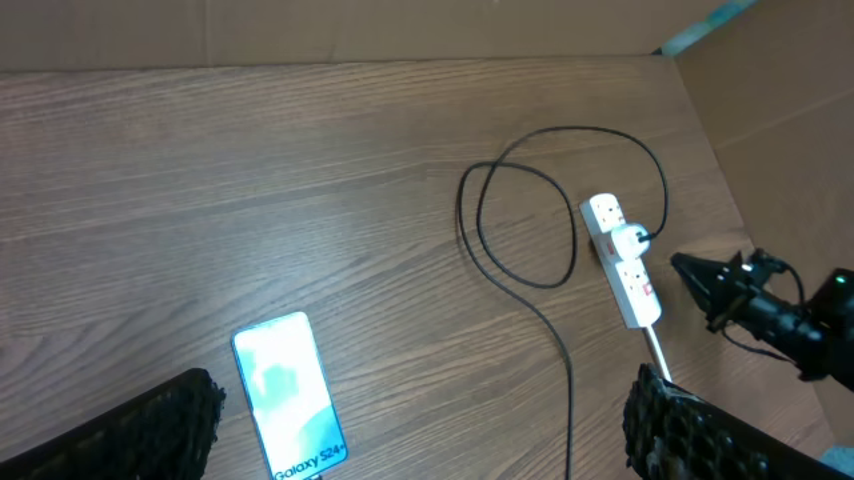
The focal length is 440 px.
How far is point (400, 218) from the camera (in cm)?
54.9
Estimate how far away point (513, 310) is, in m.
0.58
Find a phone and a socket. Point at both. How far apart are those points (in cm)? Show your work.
Phone: at (298, 426), depth ≈ 43.2 cm
Socket: at (627, 275), depth ≈ 65.3 cm
Gap in the image plane ≈ 45.2 cm
Depth gap = 65.3 - 43.2 = 22.1 cm
Straight-line distance = √(gap in the image plane² + depth gap²) = √(45.2² + 22.1²) = 50.3 cm
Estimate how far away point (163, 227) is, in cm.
43.5
